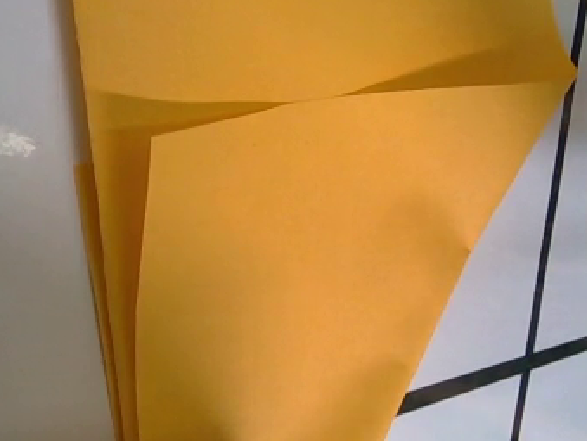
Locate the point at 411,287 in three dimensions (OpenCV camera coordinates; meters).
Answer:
(0.019, 0.011, 0.110)

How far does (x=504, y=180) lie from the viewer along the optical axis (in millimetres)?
127

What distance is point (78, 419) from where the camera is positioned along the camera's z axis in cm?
7.4

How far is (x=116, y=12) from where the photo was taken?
0.07 m

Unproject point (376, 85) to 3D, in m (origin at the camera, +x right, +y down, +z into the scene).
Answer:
(0.012, -0.019, 0.101)

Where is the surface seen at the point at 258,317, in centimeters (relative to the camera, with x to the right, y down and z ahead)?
(-0.5, 1.3, 8.9)

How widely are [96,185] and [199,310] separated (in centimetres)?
2.1

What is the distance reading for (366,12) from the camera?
9.8 cm

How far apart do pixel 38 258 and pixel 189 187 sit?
0.02 m

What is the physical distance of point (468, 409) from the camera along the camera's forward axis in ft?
0.45

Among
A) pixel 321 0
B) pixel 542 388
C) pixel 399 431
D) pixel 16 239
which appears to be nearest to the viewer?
pixel 16 239

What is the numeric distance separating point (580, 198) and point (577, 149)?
0.038 feet

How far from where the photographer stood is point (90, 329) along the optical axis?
0.241ft

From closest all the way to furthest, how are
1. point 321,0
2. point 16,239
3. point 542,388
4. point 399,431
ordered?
point 16,239
point 321,0
point 399,431
point 542,388

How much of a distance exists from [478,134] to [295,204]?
1.67 inches

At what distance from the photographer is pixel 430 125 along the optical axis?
109mm

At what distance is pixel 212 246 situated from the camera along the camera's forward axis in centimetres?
8.3

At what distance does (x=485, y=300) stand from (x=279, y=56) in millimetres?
71

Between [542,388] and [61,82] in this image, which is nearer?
[61,82]

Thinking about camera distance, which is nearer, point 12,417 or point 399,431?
point 12,417

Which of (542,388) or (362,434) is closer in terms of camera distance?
(362,434)

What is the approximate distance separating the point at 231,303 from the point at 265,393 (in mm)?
15

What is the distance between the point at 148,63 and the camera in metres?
0.07
